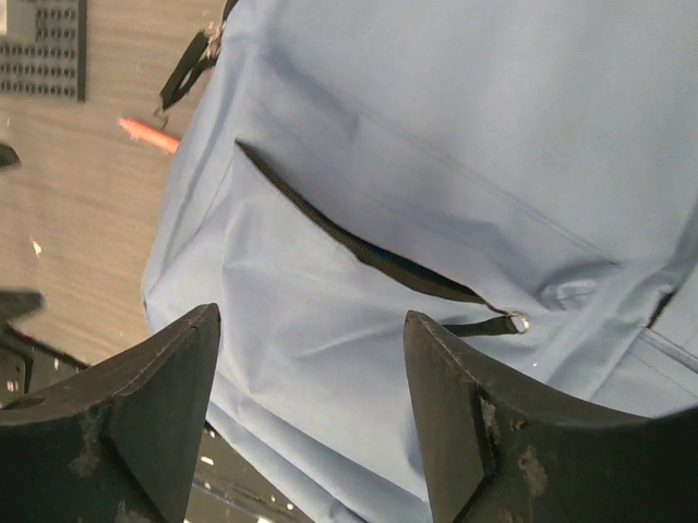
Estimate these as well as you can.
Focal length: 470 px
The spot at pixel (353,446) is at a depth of 27.7 centimeters.
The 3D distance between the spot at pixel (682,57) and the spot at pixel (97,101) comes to 42.4 centimeters.
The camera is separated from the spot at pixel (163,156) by 39.7 centimeters.
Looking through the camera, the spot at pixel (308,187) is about 26.5 centimeters away.
